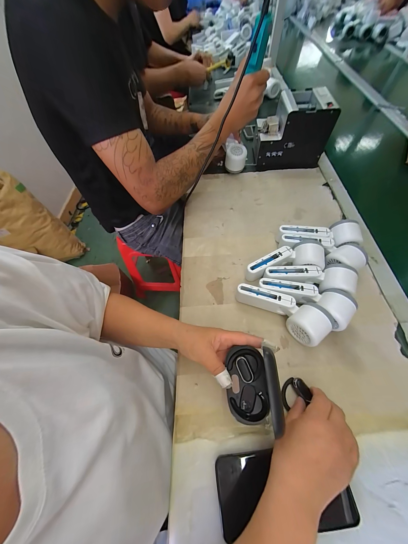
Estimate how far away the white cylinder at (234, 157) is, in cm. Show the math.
Edge pixels: (236, 141), (233, 174)
True span ≈ 9.8 cm
Apparent span = √((236 - 233)² + (174 - 141)²) = 33 px
Focal length ≈ 190 px
Distance = focal length · true span / apparent span = 190 · 9.8 / 33 = 56.4 cm
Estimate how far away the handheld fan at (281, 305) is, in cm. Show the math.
Edge pixels: (240, 283), (323, 339)
True span ≈ 18.2 cm
Apparent span = √((323 - 240)² + (339 - 283)²) = 100 px
Distance = focal length · true span / apparent span = 190 · 18.2 / 100 = 34.6 cm
